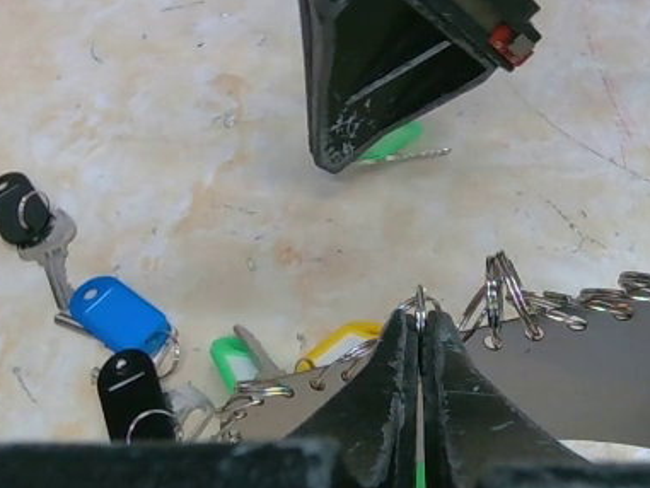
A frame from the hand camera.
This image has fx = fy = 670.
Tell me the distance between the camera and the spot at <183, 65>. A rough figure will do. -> It's roughly 0.36 m from the lens.
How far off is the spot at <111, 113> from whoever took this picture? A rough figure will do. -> It's roughly 0.35 m from the lens.
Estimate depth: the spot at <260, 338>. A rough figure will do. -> It's about 0.26 m away.
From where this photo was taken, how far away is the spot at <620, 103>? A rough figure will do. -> It's about 0.29 m away.
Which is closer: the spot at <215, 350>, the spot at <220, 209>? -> The spot at <215, 350>.
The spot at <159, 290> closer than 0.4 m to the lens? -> yes
